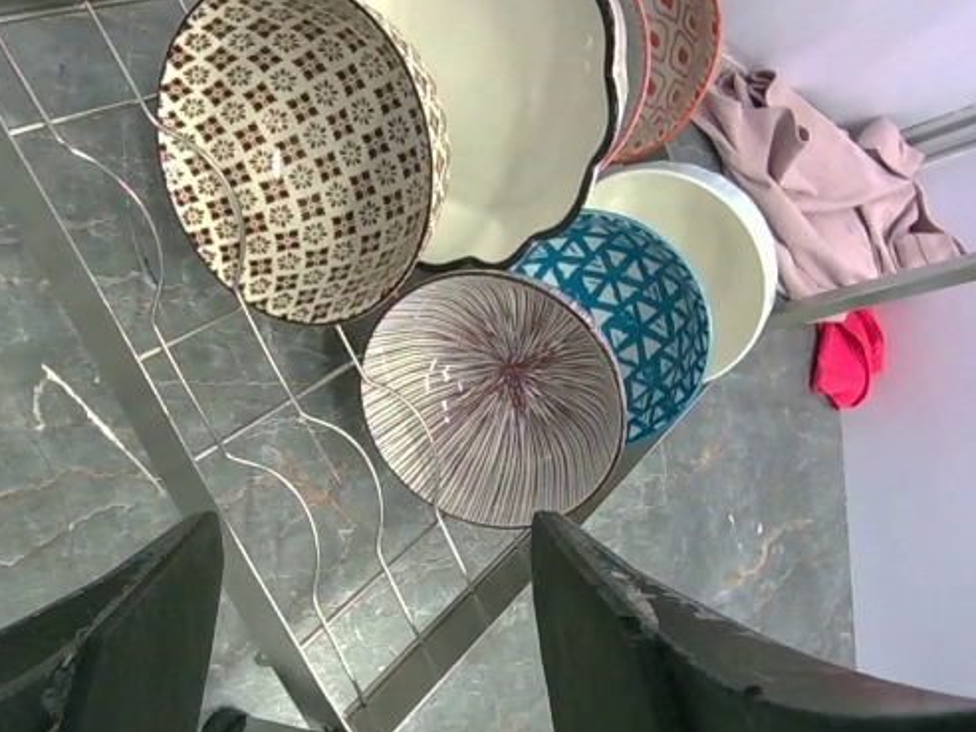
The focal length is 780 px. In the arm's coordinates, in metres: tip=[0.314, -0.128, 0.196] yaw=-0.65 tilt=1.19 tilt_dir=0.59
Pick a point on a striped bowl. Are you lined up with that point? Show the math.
Striped bowl: at (500, 397)
Where the gripper would land if lowered straight down: (68, 554)
Offset right in the image ≈ 0.153 m
Offset up in the image ≈ 0.067 m
Image right, in the arm's axes = (cos(yaw), sin(yaw)) = (cos(-0.65), sin(-0.65)) = (0.796, -0.605)
Image up, in the arm's axes = (-sin(yaw), cos(yaw)) = (0.605, 0.796)
Move = offset right * image right + offset up * image up = 0.153 * (0.796, -0.605) + 0.067 * (0.605, 0.796) = (0.162, -0.039) m
Goal = tip + move = (0.314, -0.128) + (0.162, -0.039) = (0.476, -0.167) m
Distance to move = sqrt(0.162^2 + (-0.039)^2) = 0.167 m
Lined up (within 0.02 m)? 0.167 >= 0.02, so no
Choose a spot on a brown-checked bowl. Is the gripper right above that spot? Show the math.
Brown-checked bowl: at (306, 139)
Where the gripper would land if lowered straight down: (68, 554)
Offset right in the image ≈ 0.053 m
Offset up in the image ≈ 0.153 m
Image right, in the arm's axes = (cos(yaw), sin(yaw)) = (cos(-0.65), sin(-0.65)) = (0.796, -0.605)
Image up, in the arm's axes = (-sin(yaw), cos(yaw)) = (0.605, 0.796)
Move = offset right * image right + offset up * image up = 0.053 * (0.796, -0.605) + 0.153 * (0.605, 0.796) = (0.135, 0.090) m
Goal = tip + move = (0.314, -0.128) + (0.135, 0.090) = (0.449, -0.038) m
Distance to move = sqrt(0.135^2 + 0.090^2) = 0.162 m
Lined up (within 0.02 m)? 0.162 >= 0.02, so no
